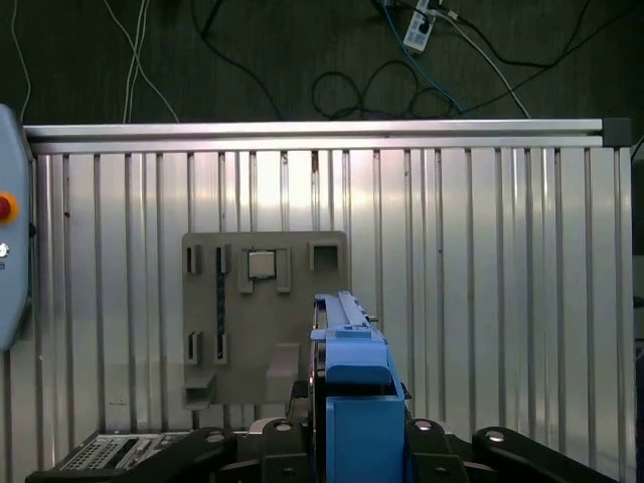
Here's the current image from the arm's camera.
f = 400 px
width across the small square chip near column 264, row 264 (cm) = 3.2
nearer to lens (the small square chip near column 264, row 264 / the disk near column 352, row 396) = disk
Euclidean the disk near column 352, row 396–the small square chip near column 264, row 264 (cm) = 39.3
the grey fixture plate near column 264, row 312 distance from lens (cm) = 50.4
